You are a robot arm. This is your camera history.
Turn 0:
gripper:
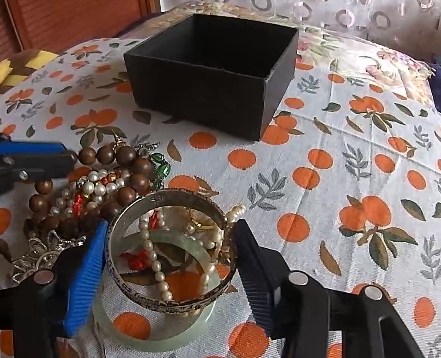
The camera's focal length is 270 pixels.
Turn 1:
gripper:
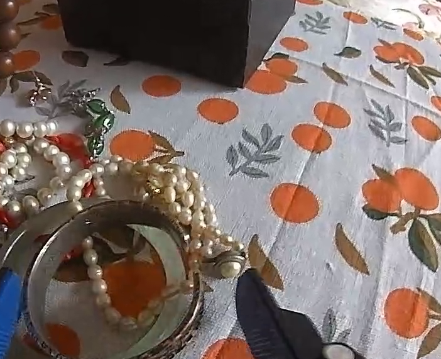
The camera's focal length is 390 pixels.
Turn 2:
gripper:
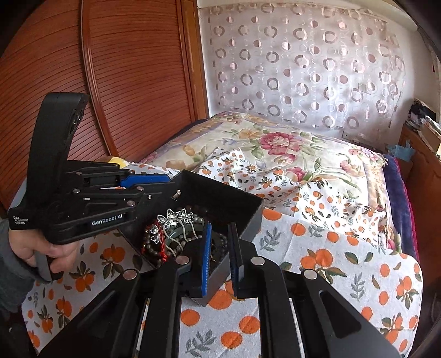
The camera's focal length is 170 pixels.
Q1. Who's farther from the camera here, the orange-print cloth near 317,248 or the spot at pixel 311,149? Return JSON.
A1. {"estimate": "spot at pixel 311,149"}

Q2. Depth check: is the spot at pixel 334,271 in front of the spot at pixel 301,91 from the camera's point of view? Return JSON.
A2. {"estimate": true}

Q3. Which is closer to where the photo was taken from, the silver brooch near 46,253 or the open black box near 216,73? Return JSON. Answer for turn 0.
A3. {"estimate": "silver brooch"}

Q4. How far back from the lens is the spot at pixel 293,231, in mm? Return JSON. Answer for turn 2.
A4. {"estimate_mm": 207}

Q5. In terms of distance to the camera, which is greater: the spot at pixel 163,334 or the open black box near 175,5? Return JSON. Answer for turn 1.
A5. {"estimate": "open black box near 175,5"}

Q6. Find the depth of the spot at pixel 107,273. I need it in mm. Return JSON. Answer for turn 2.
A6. {"estimate_mm": 177}

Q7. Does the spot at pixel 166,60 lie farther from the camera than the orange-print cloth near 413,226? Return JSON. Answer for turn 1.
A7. {"estimate": true}

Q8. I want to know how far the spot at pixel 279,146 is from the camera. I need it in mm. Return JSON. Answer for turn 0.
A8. {"estimate_mm": 210}

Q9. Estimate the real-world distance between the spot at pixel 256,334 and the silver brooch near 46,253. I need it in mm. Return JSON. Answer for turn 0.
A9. {"estimate_mm": 129}

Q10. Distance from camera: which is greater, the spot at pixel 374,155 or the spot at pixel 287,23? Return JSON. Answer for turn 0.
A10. {"estimate": "spot at pixel 287,23"}

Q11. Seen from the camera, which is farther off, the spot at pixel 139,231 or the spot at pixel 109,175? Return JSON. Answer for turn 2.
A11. {"estimate": "spot at pixel 139,231"}

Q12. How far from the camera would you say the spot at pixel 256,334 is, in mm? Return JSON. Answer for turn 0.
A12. {"estimate_mm": 123}

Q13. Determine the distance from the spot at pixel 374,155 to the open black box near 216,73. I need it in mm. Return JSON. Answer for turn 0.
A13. {"estimate_mm": 149}

